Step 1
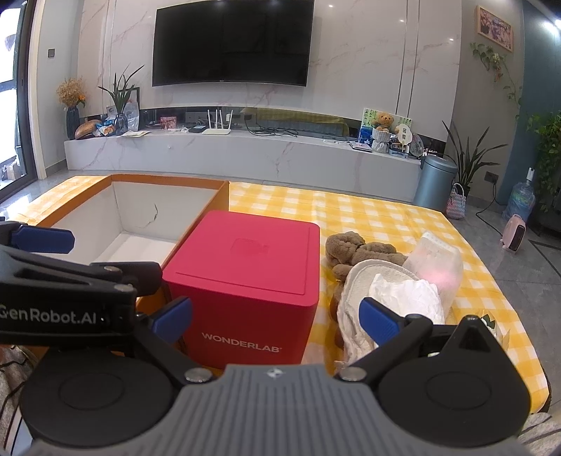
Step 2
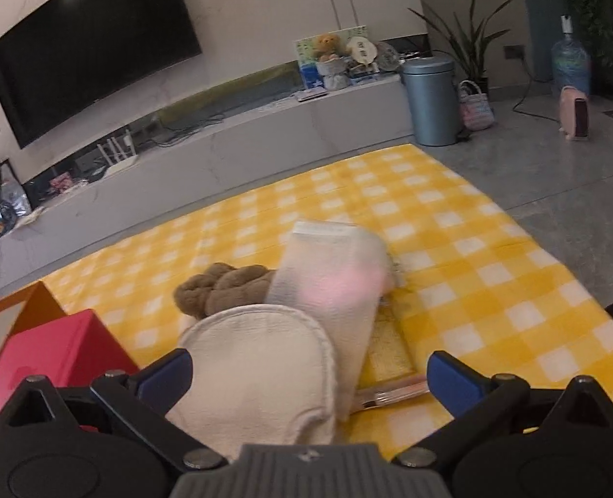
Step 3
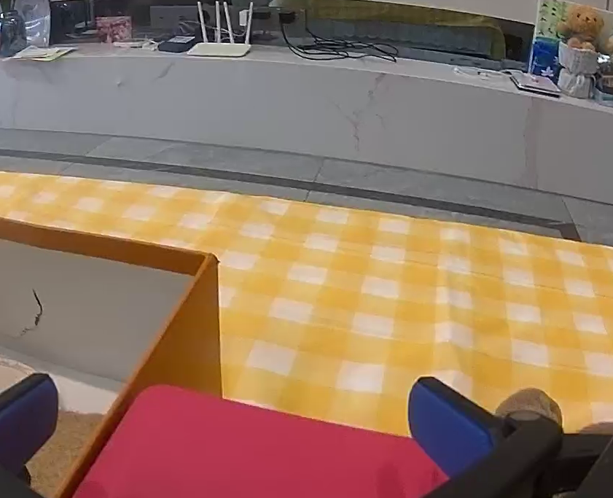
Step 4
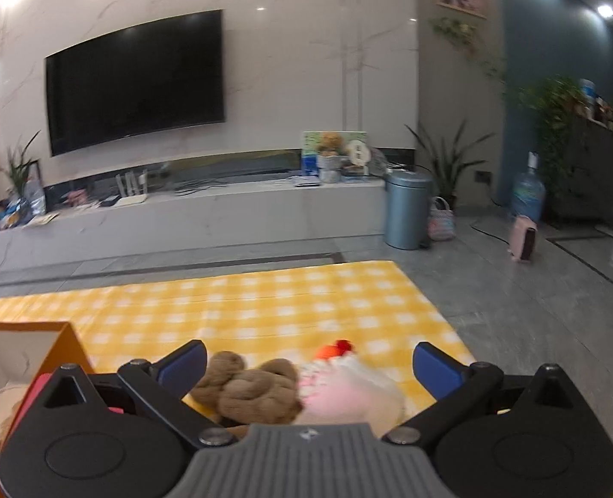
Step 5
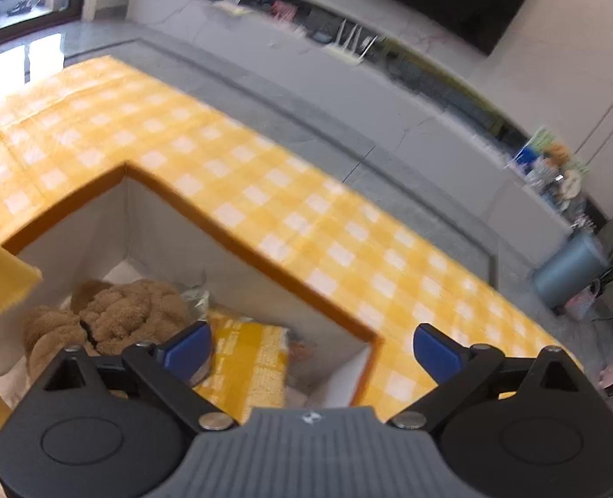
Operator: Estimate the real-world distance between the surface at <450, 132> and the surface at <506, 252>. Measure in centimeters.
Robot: About 63.9cm
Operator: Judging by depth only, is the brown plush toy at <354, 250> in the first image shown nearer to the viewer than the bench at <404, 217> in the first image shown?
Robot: Yep
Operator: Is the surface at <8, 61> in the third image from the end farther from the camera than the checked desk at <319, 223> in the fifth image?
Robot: Yep
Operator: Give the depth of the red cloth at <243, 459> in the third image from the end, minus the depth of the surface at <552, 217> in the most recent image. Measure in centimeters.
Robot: -108.6cm
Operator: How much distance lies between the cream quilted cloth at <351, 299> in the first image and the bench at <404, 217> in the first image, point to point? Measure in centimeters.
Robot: About 38.0cm
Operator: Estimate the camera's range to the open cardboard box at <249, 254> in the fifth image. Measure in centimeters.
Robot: About 18.9cm
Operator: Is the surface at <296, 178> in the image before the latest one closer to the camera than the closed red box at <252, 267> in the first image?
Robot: Nope
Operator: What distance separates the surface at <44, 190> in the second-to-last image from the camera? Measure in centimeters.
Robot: About 161.2cm
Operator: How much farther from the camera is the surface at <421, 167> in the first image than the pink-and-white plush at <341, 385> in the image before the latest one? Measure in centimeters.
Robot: 123.3cm
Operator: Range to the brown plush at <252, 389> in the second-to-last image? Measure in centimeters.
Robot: About 27.8cm
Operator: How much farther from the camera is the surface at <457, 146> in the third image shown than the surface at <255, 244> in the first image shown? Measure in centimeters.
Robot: 135.2cm
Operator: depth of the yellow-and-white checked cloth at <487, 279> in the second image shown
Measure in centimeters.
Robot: About 29.4cm
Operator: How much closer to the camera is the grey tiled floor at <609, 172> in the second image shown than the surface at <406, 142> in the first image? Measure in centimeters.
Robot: 59.7cm
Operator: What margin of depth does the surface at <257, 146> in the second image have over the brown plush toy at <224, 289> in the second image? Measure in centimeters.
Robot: About 132.7cm
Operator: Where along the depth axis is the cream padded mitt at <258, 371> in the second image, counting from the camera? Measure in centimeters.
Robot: About 23.2cm
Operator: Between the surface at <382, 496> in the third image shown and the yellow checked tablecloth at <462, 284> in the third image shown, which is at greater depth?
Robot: The yellow checked tablecloth at <462, 284> in the third image shown
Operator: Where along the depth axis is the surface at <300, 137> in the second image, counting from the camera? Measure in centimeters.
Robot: About 162.7cm
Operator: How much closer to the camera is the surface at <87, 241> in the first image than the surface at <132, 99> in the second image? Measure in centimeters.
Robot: 129.8cm
